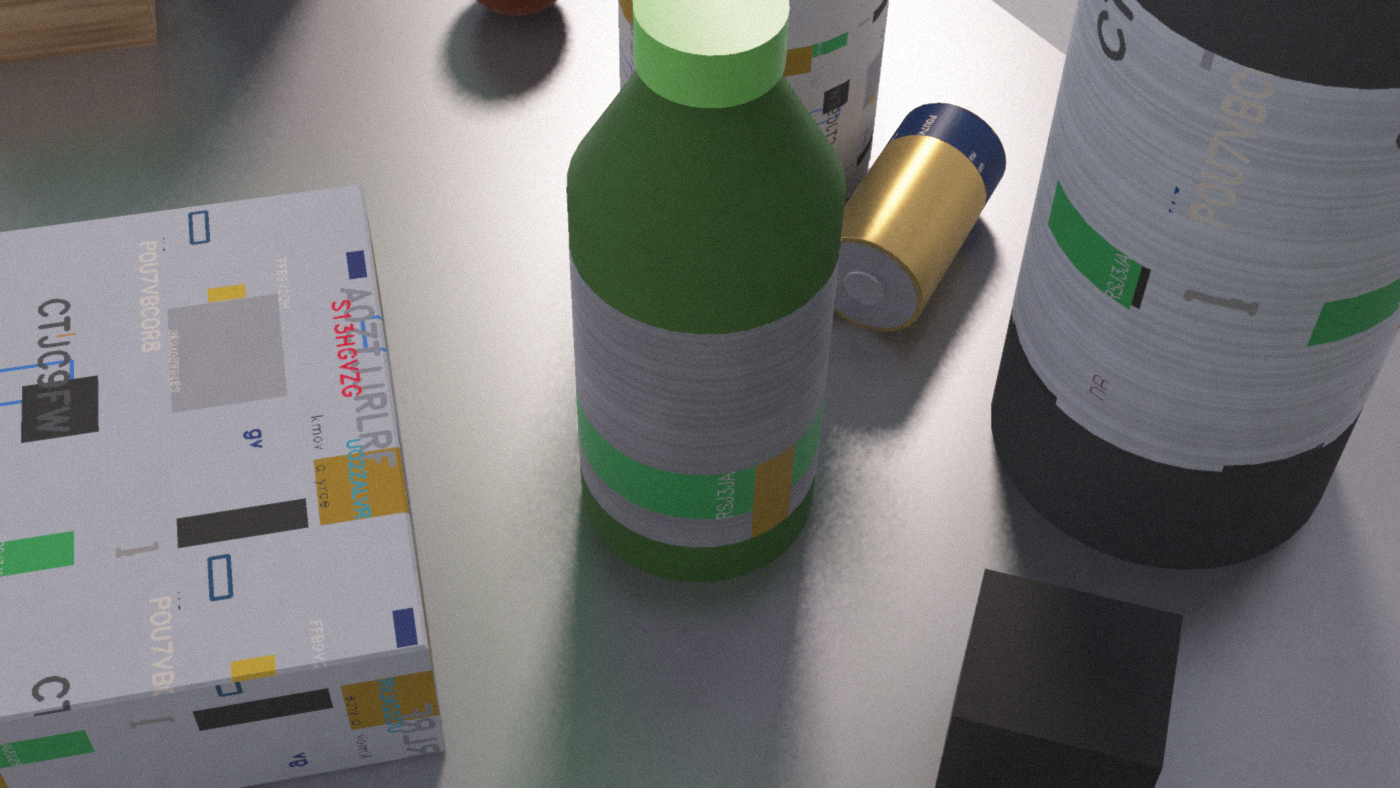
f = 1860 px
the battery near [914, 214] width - 3 cm.
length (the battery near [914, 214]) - 7 cm.
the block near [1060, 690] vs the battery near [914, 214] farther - The battery.
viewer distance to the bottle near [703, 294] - 38 cm.
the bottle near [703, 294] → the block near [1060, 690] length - 11 cm.
